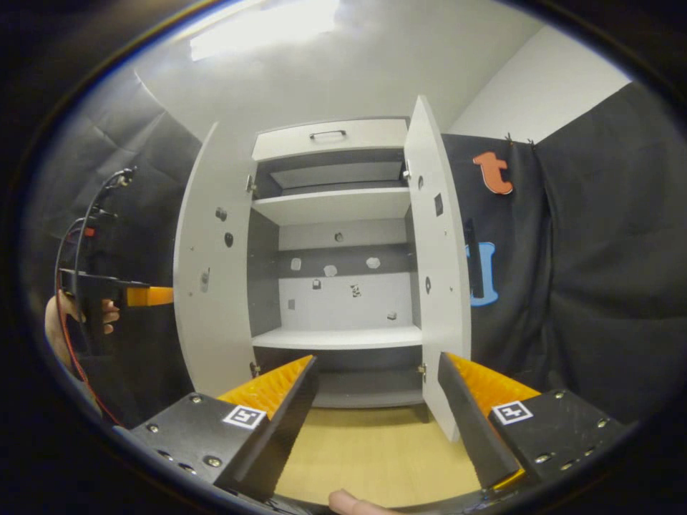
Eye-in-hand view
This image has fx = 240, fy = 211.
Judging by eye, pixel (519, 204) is 78 cm from the camera.
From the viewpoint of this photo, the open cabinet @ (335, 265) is 85 cm away.
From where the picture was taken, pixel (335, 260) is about 85 cm away.
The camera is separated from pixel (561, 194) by 63 cm.
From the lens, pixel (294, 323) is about 84 cm away.
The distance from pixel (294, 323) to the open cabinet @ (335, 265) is 30 cm.
